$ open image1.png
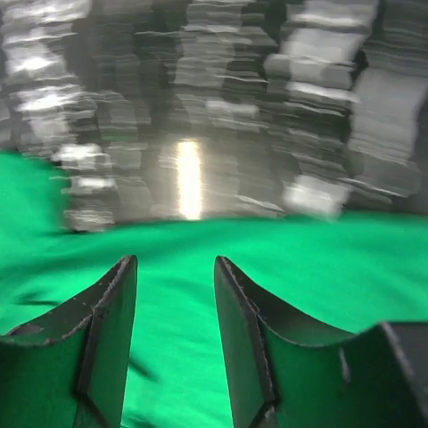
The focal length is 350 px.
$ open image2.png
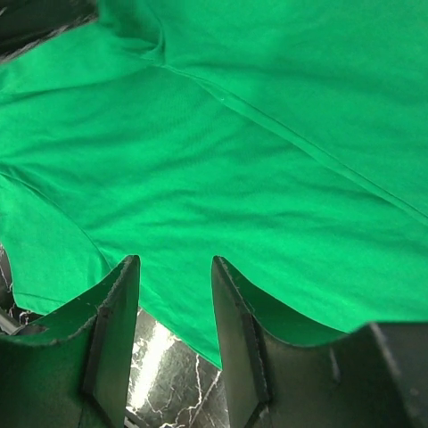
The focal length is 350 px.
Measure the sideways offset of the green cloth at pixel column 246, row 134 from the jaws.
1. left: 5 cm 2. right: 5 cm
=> 2
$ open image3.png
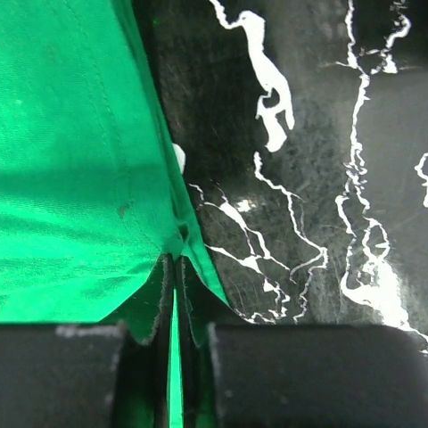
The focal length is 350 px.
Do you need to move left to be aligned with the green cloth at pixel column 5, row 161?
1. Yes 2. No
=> 1
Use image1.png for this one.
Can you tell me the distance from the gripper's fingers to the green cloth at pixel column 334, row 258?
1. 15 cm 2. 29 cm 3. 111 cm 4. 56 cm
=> 1
